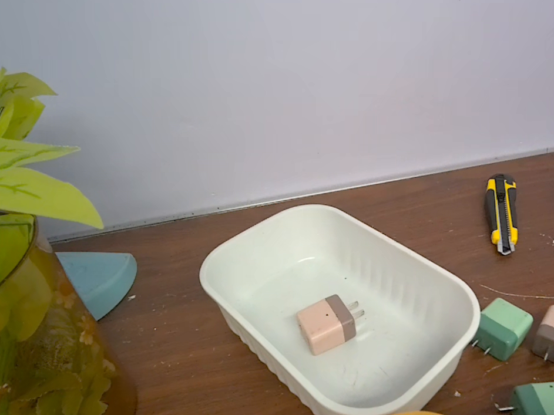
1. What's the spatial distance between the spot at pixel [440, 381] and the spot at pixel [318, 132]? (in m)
0.400
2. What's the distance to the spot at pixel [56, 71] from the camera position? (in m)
0.537
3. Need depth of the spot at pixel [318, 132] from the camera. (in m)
0.595
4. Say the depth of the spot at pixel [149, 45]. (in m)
0.530
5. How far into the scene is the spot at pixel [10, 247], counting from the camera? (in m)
0.272
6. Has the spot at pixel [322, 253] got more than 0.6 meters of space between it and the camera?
No.
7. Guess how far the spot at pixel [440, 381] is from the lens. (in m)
0.262
